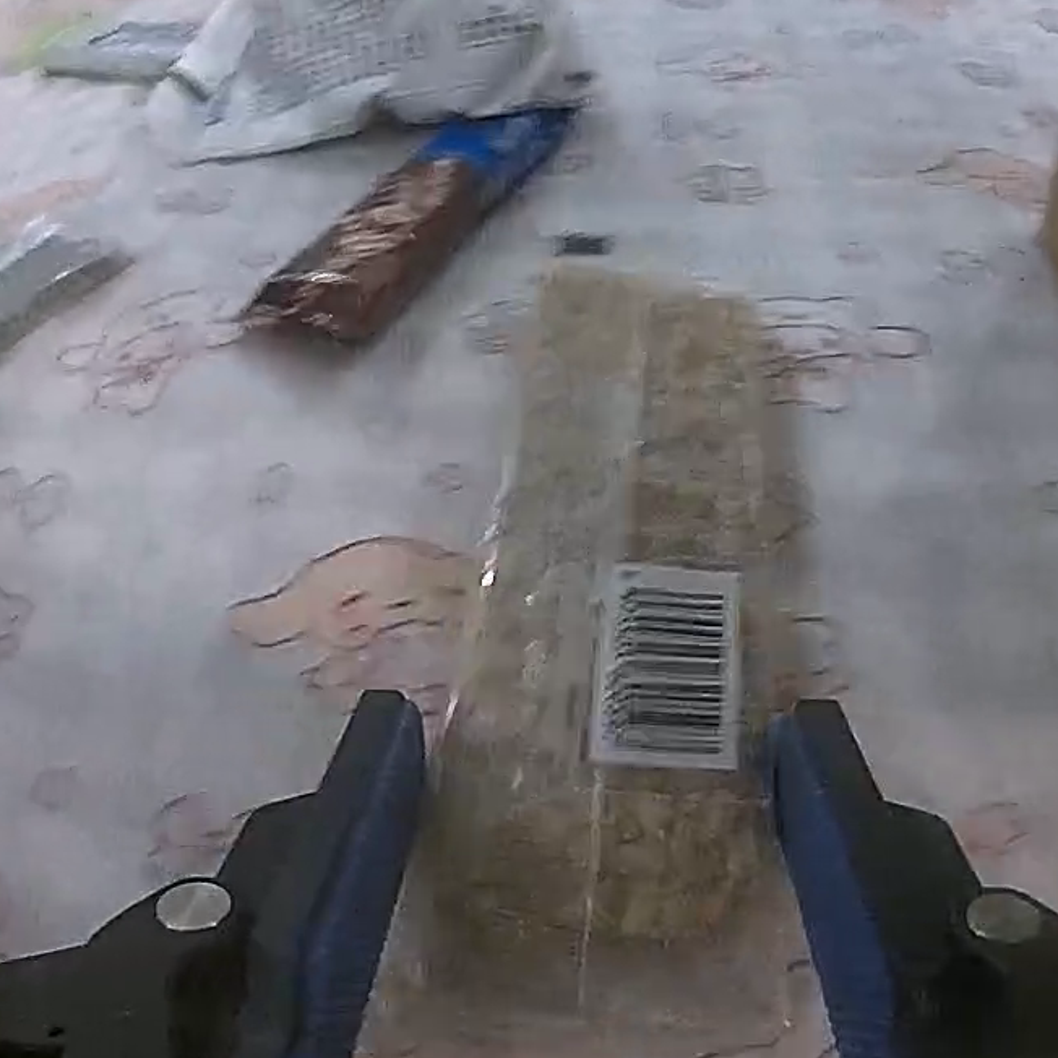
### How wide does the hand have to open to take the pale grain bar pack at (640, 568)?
4.1 cm

